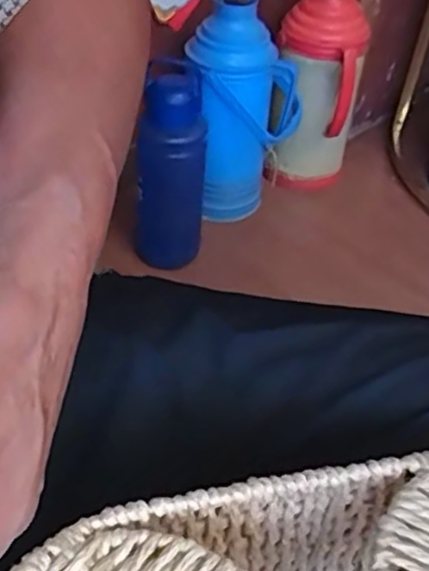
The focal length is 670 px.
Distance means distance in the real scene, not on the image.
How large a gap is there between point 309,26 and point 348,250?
0.37m

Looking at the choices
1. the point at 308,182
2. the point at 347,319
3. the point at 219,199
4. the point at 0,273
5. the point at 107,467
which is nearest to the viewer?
the point at 0,273

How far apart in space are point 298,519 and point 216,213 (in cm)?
90.2

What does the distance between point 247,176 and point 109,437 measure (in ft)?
2.82

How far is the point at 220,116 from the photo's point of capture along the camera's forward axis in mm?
1046

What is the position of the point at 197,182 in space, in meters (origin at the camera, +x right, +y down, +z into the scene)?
(-0.026, -0.155, 1.010)

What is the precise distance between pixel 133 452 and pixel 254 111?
0.80 m

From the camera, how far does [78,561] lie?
0.814 feet

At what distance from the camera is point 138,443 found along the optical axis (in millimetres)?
337

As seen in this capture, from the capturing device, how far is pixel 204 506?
0.27 metres

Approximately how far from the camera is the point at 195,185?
3.317ft

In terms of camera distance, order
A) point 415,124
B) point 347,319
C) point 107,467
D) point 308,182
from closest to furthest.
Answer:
point 107,467
point 347,319
point 308,182
point 415,124

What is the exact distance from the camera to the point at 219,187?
114.7 cm

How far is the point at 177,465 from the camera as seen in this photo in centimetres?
33.2

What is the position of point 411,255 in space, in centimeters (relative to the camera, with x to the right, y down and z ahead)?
(34.7, -5.3, 121.4)

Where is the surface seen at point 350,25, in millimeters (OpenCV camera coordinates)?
(215, -415, 1092)

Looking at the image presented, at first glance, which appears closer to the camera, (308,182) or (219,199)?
(219,199)

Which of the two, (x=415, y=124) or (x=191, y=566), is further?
(x=415, y=124)

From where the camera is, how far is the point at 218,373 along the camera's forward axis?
352 mm

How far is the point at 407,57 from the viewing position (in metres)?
1.36

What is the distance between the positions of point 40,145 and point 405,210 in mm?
1110

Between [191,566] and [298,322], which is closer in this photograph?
[191,566]
